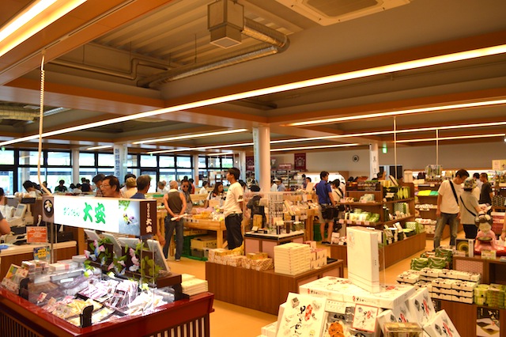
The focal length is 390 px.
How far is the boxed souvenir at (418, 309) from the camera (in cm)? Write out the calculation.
Opposite edges: (415, 291), (426, 324)
Physical size ≈ 23.6 cm
Size in the image = sqrt((426 - 415)^2 + (324 - 291)^2) = 35 px
Distance from the camera = focal length * physical size / size in the image = 390 * 23.6 / 35 = 263.0 cm
